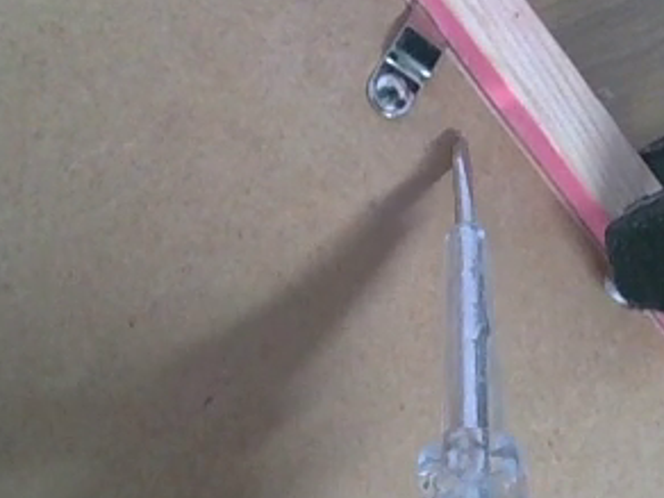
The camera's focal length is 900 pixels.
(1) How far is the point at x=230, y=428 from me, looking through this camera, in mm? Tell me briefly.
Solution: In this image, the depth of the point at x=230, y=428 is roughly 124 mm.
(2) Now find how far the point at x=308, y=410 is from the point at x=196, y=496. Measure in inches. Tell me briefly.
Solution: The Euclidean distance from the point at x=196, y=496 to the point at x=308, y=410 measures 0.7 in.
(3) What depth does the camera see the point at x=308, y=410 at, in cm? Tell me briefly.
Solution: In this image, the depth of the point at x=308, y=410 is roughly 12.9 cm.
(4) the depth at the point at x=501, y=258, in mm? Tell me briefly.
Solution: Along the camera's viewing axis, the point at x=501, y=258 is 149 mm out.
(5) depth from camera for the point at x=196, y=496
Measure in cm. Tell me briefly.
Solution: The distance between the lens and the point at x=196, y=496 is 12.1 cm.
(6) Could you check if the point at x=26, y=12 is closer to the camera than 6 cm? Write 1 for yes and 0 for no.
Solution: 0
